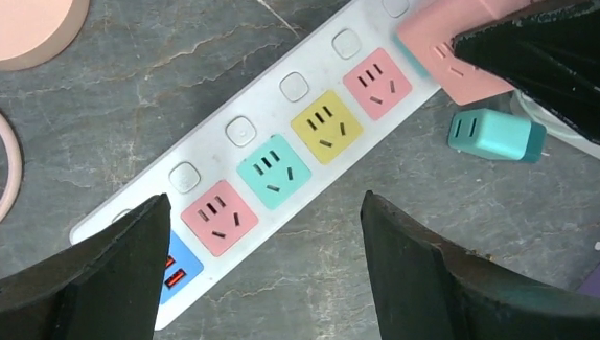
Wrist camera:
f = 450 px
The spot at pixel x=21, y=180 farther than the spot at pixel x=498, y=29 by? 7.1 cm.
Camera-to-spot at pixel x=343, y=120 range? 27.7 cm.
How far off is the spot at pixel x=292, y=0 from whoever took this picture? 29.6 cm.
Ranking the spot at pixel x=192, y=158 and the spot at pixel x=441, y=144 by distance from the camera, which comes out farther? The spot at pixel x=441, y=144.
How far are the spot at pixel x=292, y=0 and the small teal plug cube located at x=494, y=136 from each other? 15.6 cm.
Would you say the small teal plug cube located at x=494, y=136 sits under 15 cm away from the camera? No.
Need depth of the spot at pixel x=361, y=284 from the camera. 31.7 cm.
